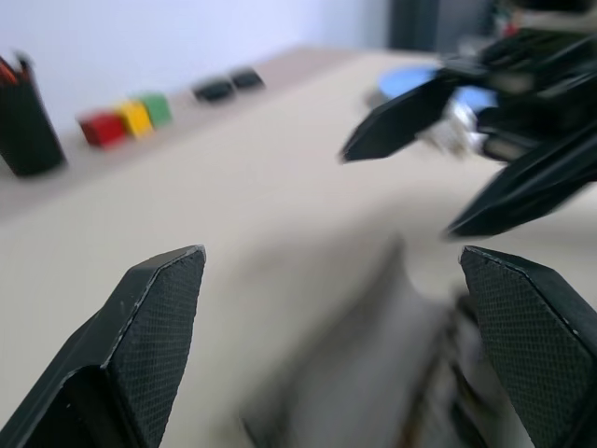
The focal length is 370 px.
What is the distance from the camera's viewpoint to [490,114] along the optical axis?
7.29 inches

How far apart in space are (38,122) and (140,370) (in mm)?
500

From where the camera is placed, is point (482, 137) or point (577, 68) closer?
point (577, 68)

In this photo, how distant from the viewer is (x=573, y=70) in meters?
0.15

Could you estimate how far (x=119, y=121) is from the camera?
0.53 metres

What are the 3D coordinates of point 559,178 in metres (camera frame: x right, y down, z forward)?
(0.092, -0.017, 0.129)

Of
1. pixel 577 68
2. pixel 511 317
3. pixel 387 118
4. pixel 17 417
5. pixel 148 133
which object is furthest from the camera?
pixel 148 133

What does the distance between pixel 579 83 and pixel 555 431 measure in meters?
0.14

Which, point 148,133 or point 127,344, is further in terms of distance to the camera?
point 148,133

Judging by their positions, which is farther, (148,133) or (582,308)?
(148,133)

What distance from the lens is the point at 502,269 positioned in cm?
8.4

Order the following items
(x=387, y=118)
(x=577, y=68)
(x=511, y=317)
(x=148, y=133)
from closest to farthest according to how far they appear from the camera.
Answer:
(x=511, y=317), (x=577, y=68), (x=387, y=118), (x=148, y=133)

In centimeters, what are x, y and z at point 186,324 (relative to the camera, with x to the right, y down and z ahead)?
(-2.7, 2.3, 8.7)

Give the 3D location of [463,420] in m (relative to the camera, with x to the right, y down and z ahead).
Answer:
(0.084, 0.100, 0.188)

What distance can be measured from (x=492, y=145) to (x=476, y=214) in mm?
81

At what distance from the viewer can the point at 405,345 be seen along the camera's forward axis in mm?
226

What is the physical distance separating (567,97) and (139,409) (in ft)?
0.58

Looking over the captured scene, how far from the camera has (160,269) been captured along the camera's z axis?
0.252 ft

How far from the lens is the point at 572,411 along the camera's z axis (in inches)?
2.37

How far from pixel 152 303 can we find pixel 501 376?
3.05 inches

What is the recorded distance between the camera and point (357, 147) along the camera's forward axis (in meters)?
0.19

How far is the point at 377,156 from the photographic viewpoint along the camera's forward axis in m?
0.20
